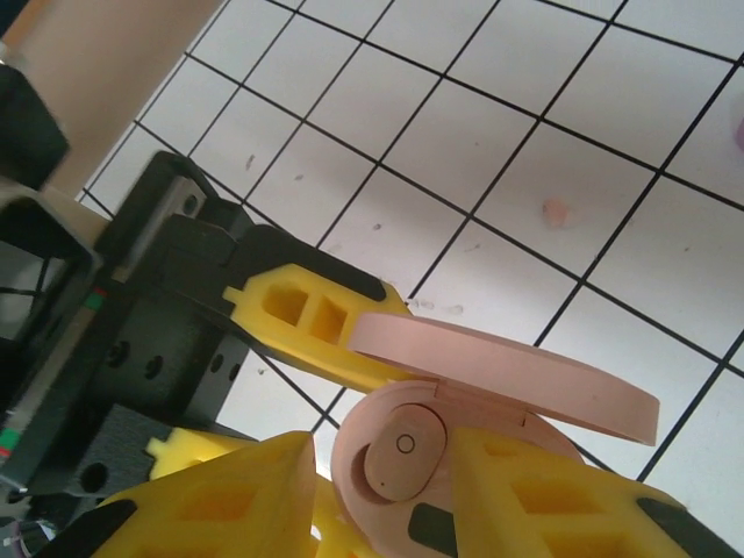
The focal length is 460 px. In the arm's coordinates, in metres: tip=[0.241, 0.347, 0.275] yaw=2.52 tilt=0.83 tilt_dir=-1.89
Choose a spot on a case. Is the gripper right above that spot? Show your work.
Case: at (405, 451)
Where the gripper would land: (395, 451)
Gap right in the image ≈ 0.001 m
Gap up in the image ≈ 0.000 m
Image right, in the arm's axes = (cos(yaw), sin(yaw)) = (cos(2.52), sin(2.52)) = (-0.813, 0.582)
Image up, in the arm's axes = (-sin(yaw), cos(yaw)) = (-0.582, -0.813)
Move = gap right × image right + gap up × image up = 0.001 × (-0.813, 0.582) + 0.000 × (-0.582, -0.813) = (-0.001, 0.001) m
New position = tip + move = (0.241, 0.347) + (-0.001, 0.001) = (0.240, 0.348) m
Distance to move = √((-0.001)² + 0.001²) = 0.001 m
Lined up (within 0.02 m)? 0.001 < 0.02, so yes
